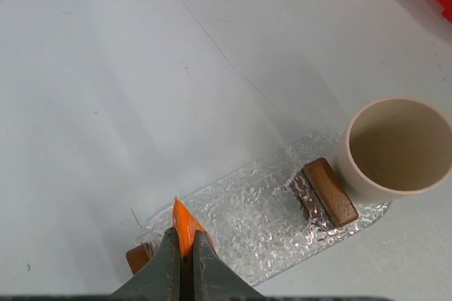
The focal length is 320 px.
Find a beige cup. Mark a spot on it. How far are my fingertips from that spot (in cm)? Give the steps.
Where the fingertips would meet: pixel (188, 231), depth ≈ 14.9 cm
Beige cup: pixel (399, 146), depth ≈ 28.2 cm
Ahead = object depth - fingertip depth = 28.2 - 14.9 = 13.3 cm
Right of the fingertips ≈ 18.6 cm
Down from the fingertips ≈ -5.9 cm
Distance = √(ahead² + right² + down²) = √(13.3² + 18.6² + (-5.9)²) = 23.6 cm
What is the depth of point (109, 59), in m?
0.41
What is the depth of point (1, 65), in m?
0.43
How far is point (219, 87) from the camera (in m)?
0.38
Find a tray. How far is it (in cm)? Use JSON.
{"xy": [255, 227], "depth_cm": 34.0}
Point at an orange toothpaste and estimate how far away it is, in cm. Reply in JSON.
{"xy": [185, 223], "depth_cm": 13.1}
